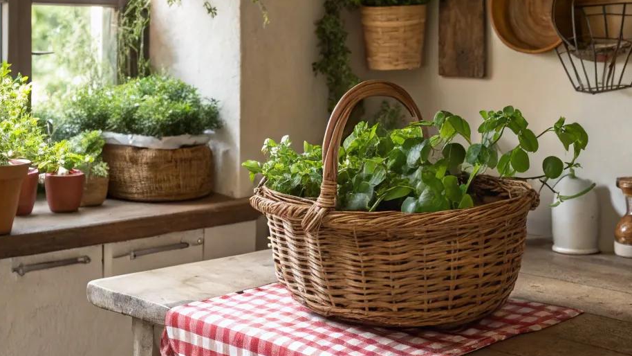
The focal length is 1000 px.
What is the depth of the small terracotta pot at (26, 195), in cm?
258.6
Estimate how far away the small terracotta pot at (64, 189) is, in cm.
262.1
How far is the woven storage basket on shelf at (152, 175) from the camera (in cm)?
280.5
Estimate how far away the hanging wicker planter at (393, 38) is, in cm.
299.0
